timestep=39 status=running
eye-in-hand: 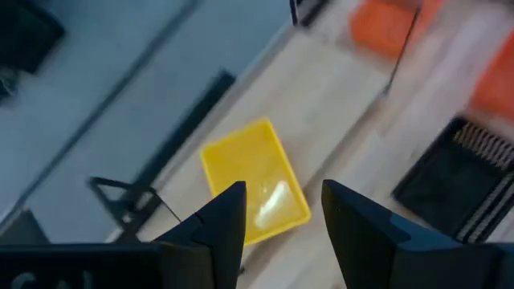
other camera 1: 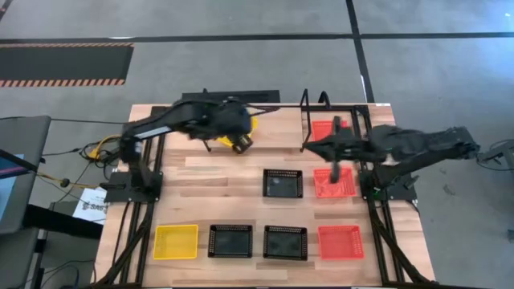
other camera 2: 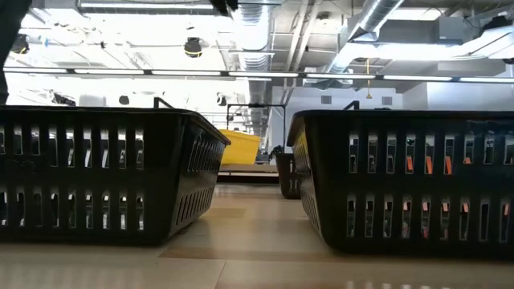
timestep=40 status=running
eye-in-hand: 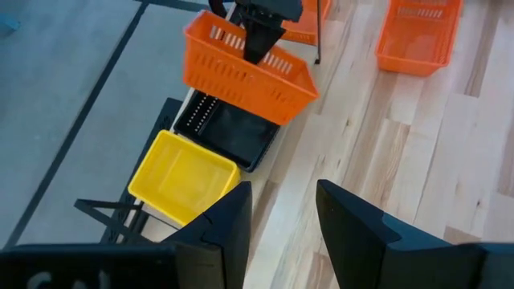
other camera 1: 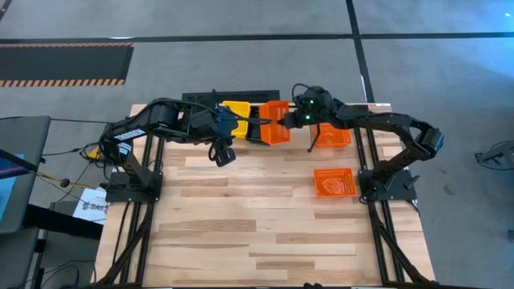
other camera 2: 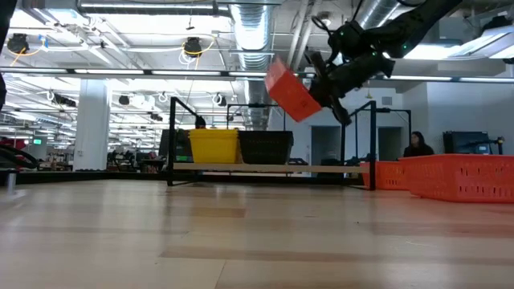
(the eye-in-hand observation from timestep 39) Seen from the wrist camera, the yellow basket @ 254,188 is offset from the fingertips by 0.7 inches to the left.
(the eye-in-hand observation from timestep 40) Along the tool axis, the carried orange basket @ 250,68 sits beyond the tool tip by 6.9 inches.
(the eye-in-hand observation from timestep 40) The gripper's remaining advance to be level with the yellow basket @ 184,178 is 12.3 inches.
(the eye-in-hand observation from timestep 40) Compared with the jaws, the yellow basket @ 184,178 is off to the left.
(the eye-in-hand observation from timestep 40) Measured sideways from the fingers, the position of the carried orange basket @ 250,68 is 0.8 inches to the left.
